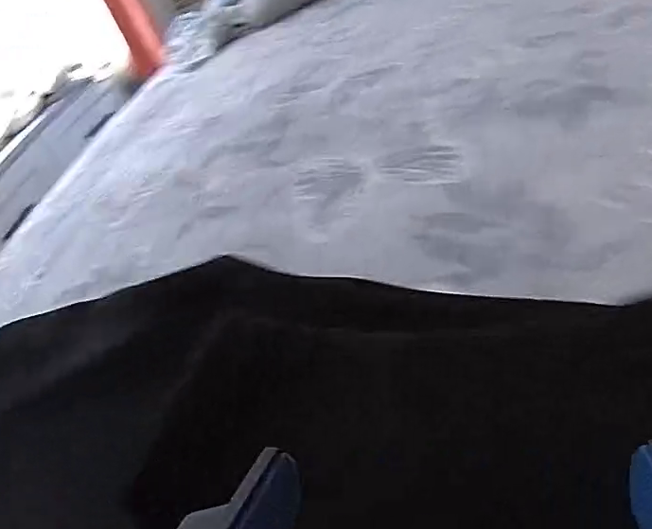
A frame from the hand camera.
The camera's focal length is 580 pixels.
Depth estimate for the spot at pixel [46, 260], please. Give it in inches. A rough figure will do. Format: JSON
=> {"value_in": 24}
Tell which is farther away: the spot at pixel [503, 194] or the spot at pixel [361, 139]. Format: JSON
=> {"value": "spot at pixel [361, 139]"}
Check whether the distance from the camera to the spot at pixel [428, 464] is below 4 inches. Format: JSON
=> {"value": false}
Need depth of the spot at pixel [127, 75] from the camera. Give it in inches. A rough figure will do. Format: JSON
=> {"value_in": 76}
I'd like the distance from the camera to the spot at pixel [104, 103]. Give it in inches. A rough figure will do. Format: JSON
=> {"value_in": 74}
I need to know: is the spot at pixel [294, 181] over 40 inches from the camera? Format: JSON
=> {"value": false}
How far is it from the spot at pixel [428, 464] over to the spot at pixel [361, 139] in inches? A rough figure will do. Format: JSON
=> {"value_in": 13}
